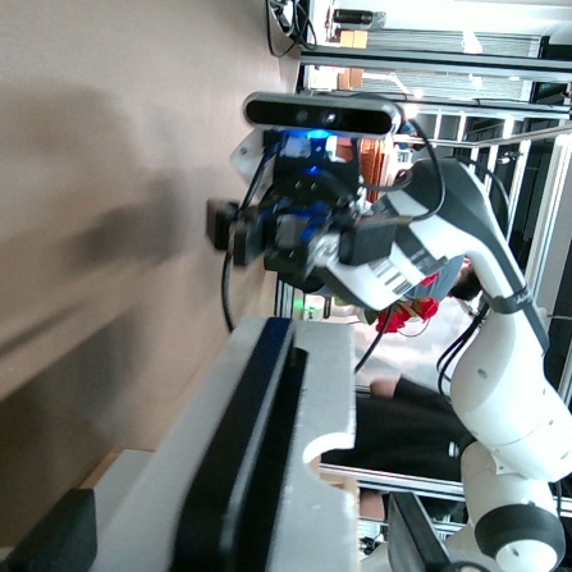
Query: To get the handle at pixel 247,474 straight ahead of the gripper, up or down in its camera view?
Result: Up.
